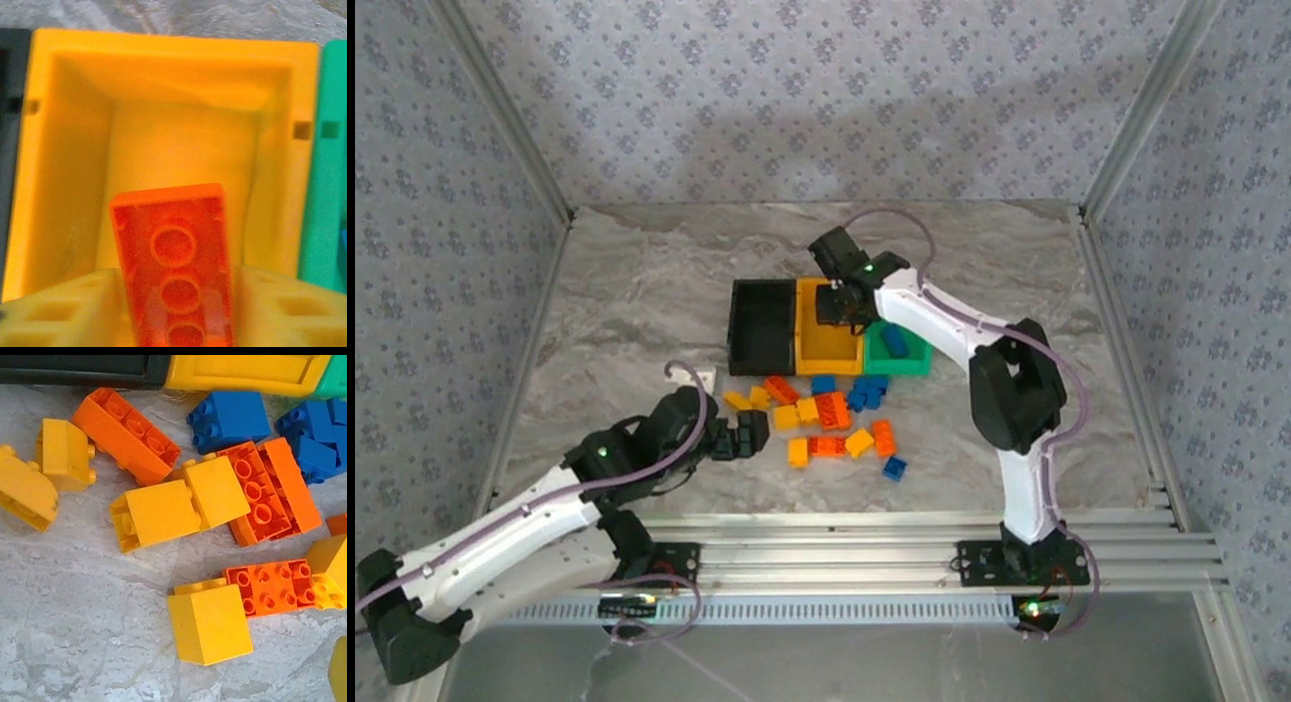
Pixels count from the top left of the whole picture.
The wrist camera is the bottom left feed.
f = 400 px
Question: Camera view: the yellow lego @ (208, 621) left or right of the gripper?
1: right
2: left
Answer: 1

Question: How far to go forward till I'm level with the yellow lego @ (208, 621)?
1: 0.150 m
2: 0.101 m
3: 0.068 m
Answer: 2

